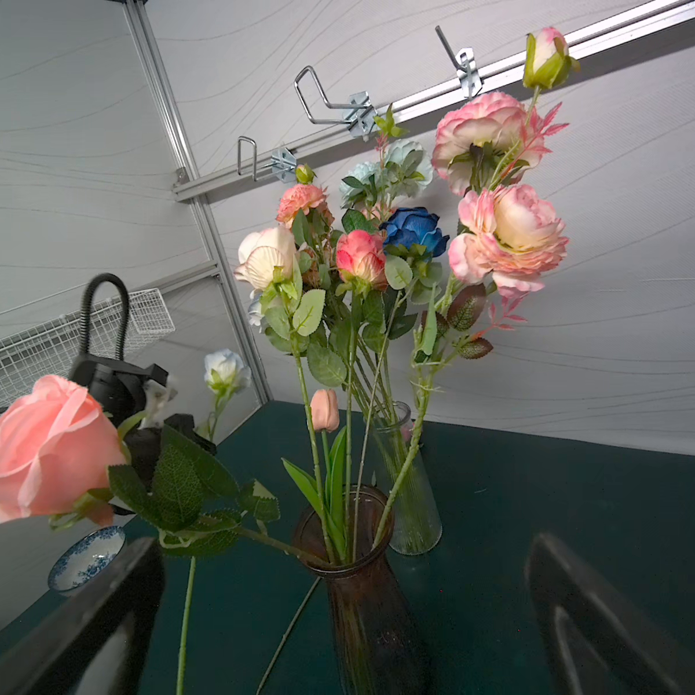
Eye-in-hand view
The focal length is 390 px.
Question: What's the fingertip-to-target distance if the target is the dark vase near [381, 653]? Roughly is fine.
Answer: 374 mm.

